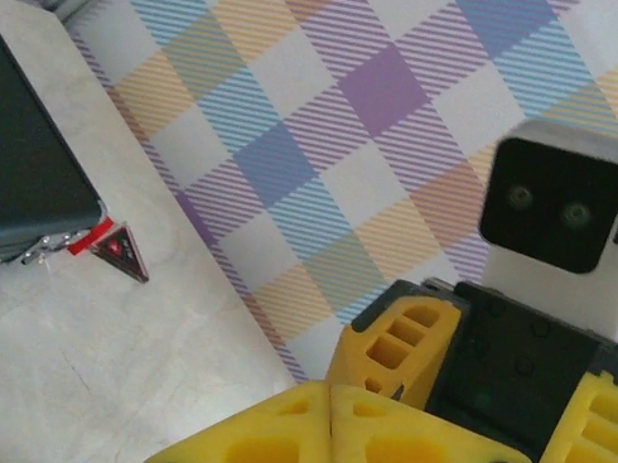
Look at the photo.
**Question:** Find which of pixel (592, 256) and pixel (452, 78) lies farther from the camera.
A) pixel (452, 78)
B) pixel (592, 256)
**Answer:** A

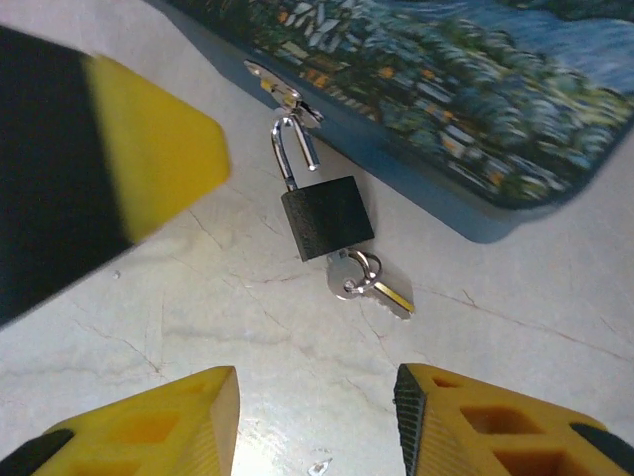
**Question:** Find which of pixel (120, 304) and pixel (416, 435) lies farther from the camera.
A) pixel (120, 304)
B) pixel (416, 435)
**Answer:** A

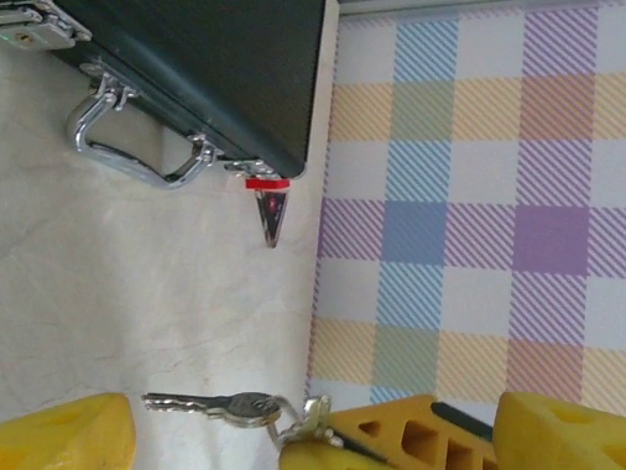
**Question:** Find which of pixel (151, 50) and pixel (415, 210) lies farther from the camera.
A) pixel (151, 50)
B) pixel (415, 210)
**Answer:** B

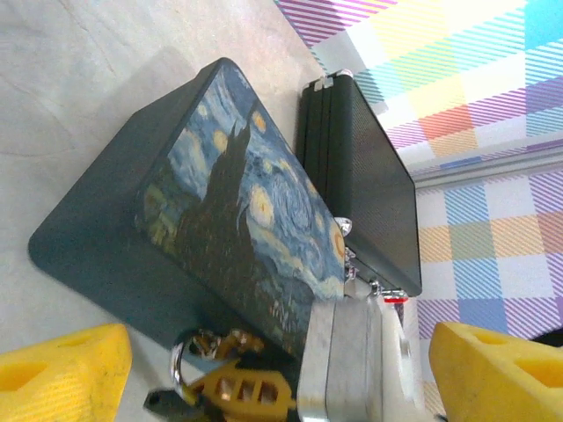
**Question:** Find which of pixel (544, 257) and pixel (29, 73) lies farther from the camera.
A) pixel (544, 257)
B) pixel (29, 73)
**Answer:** A

